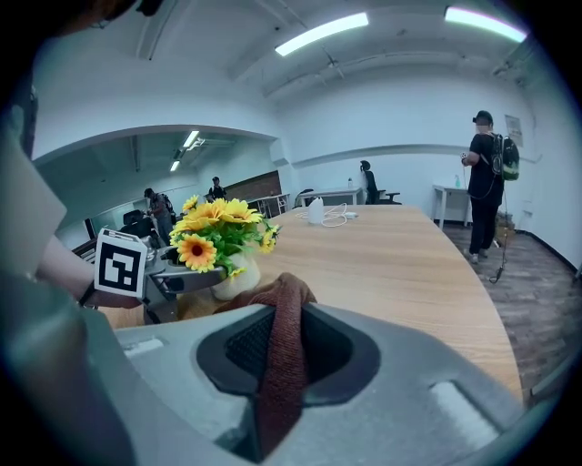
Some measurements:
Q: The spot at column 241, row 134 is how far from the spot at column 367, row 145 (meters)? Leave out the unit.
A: 2.452
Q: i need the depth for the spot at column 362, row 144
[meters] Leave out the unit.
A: 2.198
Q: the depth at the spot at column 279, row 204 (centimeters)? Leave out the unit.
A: 324.6
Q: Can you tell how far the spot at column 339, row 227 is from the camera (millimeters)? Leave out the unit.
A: 491
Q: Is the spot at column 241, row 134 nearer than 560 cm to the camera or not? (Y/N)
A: Y.
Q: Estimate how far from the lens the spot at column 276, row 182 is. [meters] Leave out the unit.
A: 3.708
